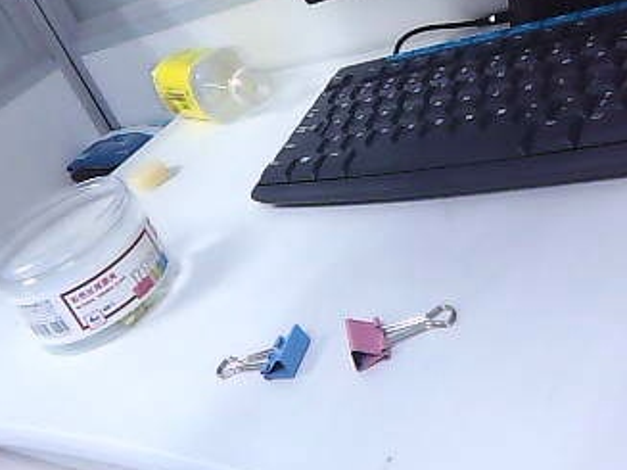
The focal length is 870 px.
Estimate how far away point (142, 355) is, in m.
0.48
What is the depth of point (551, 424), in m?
0.30
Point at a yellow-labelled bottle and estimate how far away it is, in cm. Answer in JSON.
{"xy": [202, 83], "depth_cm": 74.3}
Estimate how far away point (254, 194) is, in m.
0.57
